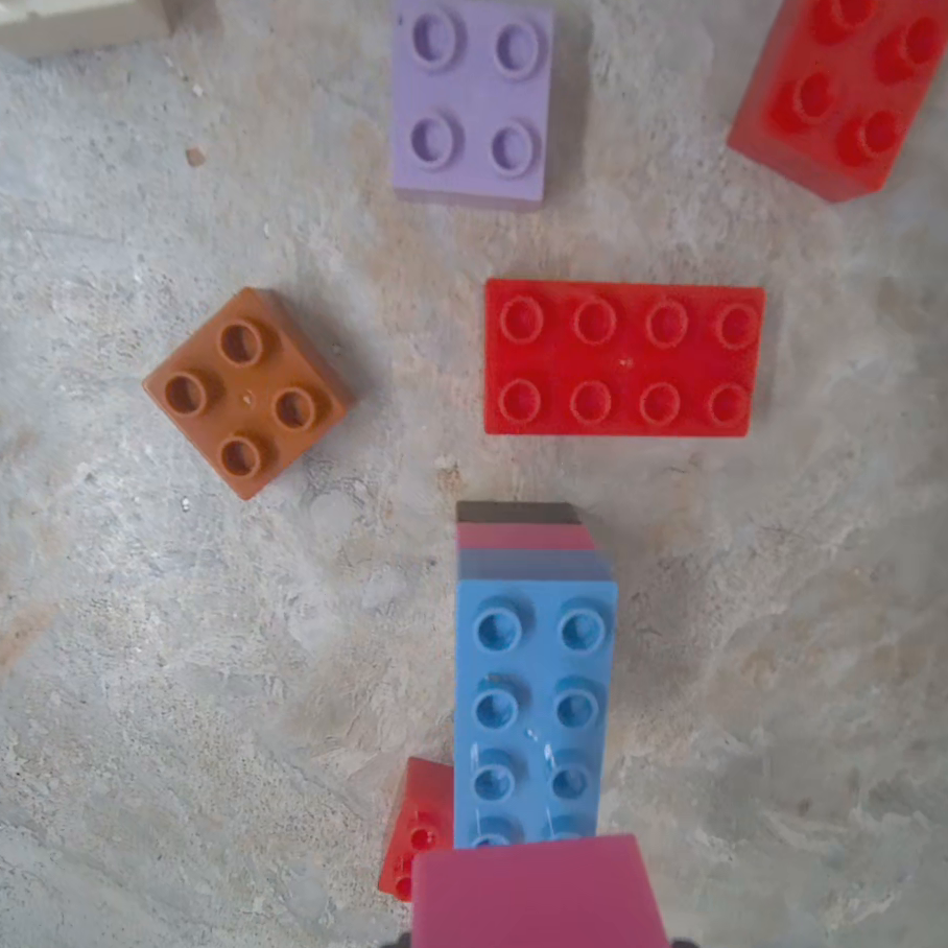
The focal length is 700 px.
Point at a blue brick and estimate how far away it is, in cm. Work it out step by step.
Location: (536, 602)
Endpoints: (457, 698), (607, 700)
Size in the image = sqrt((607 - 457)^2 + (700 - 698)^2) = 150 px
Actual size ≈ 3.0 cm
Depth = focal length * actual size / size in the image = 700 * 3.0 / 150 = 14.0 cm
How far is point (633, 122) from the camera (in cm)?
16.6
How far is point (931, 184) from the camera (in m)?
0.177
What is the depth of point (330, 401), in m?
0.160
